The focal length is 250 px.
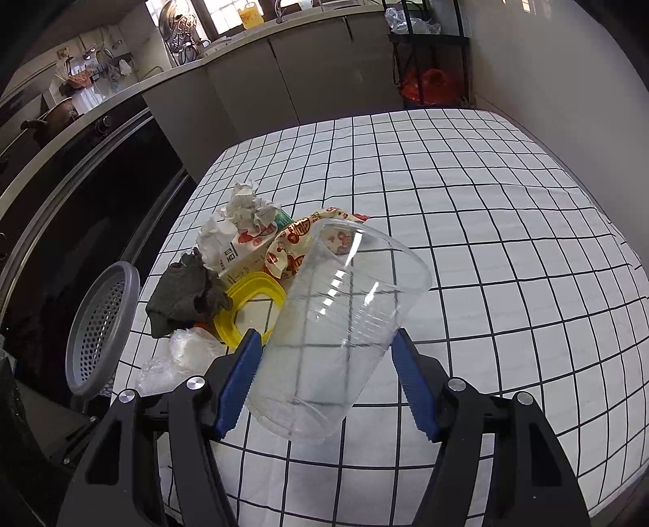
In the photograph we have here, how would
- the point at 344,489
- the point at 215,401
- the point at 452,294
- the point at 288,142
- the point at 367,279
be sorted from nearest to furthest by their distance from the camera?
the point at 215,401 → the point at 367,279 → the point at 344,489 → the point at 452,294 → the point at 288,142

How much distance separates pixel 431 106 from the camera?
2.130 ft

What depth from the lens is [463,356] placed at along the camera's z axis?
0.159 m

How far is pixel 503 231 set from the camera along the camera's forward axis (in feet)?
0.685

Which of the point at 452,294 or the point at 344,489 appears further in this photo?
the point at 452,294

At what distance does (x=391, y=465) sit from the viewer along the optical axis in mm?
128

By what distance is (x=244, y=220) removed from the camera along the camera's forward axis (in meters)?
0.237

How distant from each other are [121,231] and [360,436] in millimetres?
754

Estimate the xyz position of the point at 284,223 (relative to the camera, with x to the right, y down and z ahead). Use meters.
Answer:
(-0.044, -0.056, 0.256)

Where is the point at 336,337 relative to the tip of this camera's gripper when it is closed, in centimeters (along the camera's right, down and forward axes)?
(0.3, -1.2, -2.9)

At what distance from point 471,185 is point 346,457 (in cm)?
31.7

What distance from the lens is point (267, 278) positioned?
234 mm

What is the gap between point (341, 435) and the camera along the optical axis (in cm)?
15.0

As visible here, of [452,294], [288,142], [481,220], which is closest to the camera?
[452,294]

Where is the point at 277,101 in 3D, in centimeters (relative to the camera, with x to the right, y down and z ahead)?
(-23.8, -86.1, 98.5)

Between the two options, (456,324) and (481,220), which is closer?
(456,324)

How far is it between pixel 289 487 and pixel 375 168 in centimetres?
37.1

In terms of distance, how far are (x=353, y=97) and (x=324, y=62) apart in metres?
0.226

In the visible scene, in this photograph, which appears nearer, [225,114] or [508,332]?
[508,332]

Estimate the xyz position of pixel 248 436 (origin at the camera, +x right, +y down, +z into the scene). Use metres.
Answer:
(-0.062, 0.128, 0.162)

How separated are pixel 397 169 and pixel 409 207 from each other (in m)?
0.085

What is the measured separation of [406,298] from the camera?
10.4 centimetres

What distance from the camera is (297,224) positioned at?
0.760 feet

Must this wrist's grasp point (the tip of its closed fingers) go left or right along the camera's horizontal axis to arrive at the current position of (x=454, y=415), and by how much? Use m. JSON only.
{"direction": "right", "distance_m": 0.037}

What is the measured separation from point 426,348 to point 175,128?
1.047 metres

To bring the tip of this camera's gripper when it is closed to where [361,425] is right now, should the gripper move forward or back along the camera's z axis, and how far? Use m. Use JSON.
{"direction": "forward", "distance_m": 0.022}

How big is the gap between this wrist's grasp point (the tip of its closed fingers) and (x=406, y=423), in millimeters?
85
